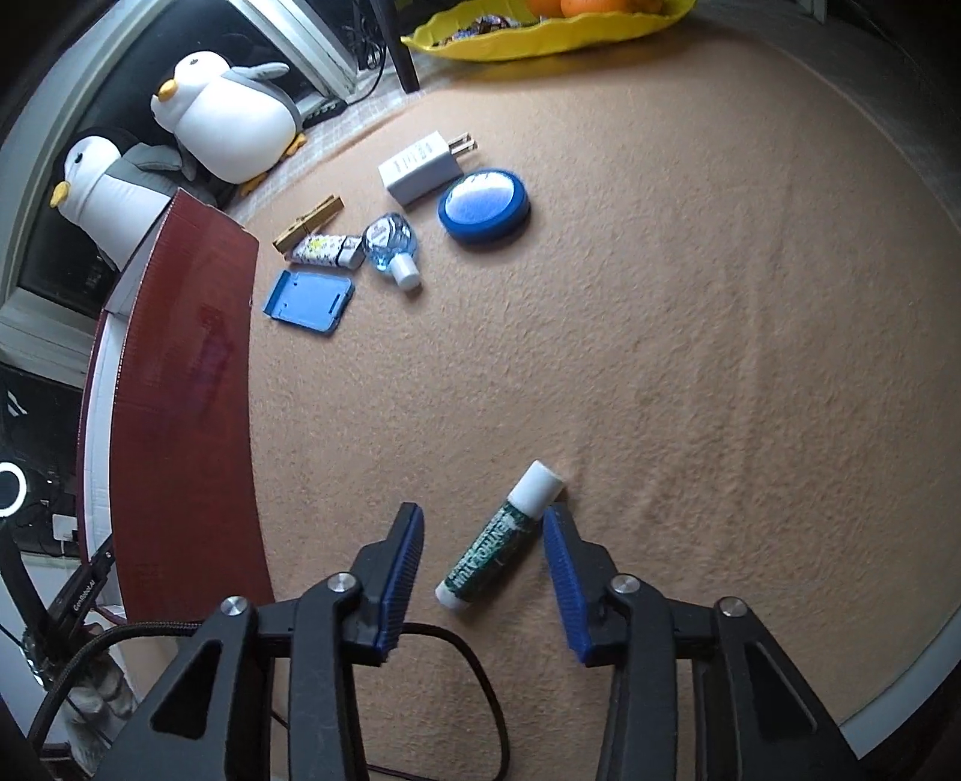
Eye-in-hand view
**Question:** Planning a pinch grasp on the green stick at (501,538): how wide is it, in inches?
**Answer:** 0.7 in.

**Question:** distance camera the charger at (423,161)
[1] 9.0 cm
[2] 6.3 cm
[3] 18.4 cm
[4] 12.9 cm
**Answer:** [3] 18.4 cm

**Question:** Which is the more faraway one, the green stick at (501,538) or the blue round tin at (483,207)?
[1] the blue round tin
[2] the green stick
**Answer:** [1] the blue round tin

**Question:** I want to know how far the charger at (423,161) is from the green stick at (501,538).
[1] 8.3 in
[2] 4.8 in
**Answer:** [1] 8.3 in

